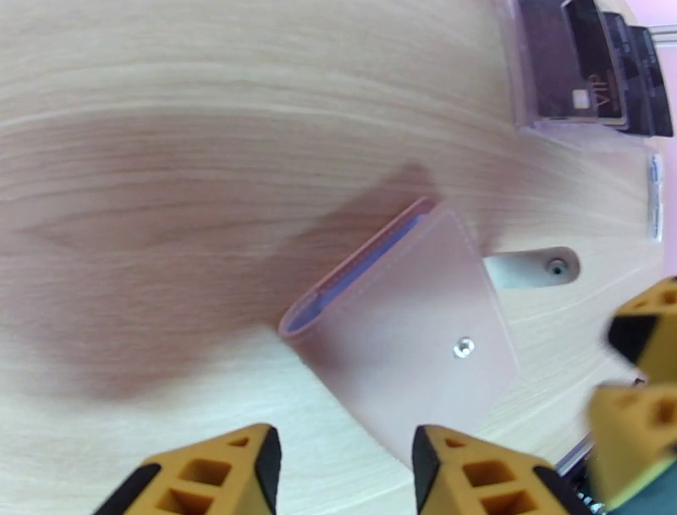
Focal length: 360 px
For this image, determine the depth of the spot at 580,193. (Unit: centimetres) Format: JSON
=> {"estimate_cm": 20.8}
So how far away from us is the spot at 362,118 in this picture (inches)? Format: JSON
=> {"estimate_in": 4.9}
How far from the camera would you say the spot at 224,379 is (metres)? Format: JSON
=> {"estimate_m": 0.115}
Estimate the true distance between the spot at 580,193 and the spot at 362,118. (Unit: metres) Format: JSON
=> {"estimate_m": 0.185}
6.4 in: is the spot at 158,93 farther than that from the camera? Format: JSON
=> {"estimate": false}
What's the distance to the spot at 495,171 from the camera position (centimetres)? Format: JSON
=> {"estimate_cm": 16.0}
